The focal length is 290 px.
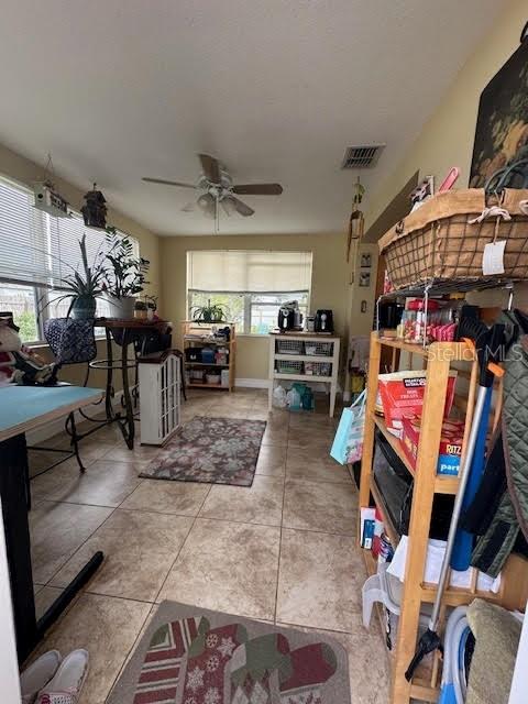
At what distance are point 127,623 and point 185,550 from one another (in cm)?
38

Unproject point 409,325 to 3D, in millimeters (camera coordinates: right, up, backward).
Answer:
(561, 104, -1112)

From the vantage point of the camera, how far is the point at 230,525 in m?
1.67

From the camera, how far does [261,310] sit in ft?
15.5

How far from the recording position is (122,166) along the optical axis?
2.50 metres

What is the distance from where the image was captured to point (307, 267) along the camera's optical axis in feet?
14.8

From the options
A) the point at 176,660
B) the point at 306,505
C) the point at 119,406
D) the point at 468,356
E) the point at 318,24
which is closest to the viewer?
the point at 468,356

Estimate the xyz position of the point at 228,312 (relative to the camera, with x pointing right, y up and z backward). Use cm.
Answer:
(-59, 65, -480)

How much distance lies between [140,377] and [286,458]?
1.45 meters

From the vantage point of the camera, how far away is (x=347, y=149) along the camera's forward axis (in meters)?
2.14

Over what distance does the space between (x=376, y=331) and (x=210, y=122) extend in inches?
68.8

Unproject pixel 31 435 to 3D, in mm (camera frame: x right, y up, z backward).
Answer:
(-2012, -718, -2498)

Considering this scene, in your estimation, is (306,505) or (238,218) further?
(238,218)

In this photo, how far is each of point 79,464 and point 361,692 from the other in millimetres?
2129

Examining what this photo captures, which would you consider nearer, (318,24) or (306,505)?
(318,24)

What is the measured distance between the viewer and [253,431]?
3.01 m

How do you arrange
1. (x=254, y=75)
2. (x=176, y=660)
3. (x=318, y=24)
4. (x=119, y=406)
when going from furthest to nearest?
(x=119, y=406) > (x=254, y=75) > (x=318, y=24) > (x=176, y=660)

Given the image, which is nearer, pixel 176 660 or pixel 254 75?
pixel 176 660

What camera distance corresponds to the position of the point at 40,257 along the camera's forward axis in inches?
103

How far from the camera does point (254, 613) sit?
1176 mm

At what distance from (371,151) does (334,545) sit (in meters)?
2.64

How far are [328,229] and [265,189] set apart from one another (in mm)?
2028

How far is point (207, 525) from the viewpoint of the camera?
1.66 meters
